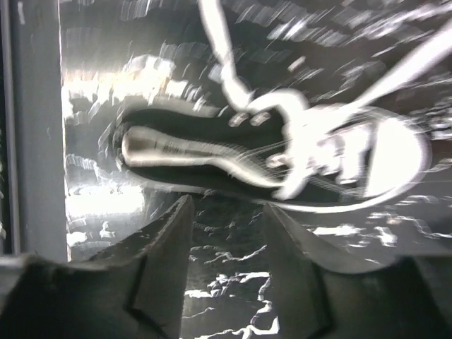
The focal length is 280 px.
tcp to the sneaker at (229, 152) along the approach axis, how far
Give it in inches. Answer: The remaining forward travel before the fingers are even with the sneaker at (229, 152) is 1.8 inches.
